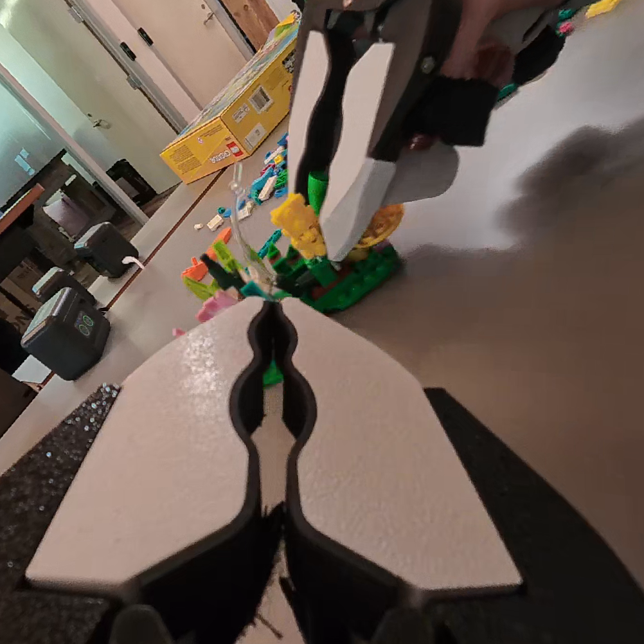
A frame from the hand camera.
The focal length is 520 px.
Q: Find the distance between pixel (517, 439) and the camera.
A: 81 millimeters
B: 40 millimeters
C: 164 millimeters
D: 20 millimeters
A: C: 164 millimeters
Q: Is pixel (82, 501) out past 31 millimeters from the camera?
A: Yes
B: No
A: A: Yes
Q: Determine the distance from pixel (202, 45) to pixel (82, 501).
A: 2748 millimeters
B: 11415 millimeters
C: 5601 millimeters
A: C: 5601 millimeters
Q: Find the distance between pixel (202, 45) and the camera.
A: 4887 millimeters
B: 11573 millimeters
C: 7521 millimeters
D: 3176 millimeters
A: A: 4887 millimeters
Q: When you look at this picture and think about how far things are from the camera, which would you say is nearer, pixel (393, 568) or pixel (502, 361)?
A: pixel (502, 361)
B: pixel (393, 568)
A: B: pixel (393, 568)
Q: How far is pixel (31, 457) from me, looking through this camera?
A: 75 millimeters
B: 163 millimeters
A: A: 75 millimeters
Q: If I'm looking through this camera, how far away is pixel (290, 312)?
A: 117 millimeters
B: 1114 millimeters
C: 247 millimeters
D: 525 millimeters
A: A: 117 millimeters
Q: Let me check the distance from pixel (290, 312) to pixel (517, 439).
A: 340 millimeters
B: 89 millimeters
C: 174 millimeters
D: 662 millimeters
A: B: 89 millimeters
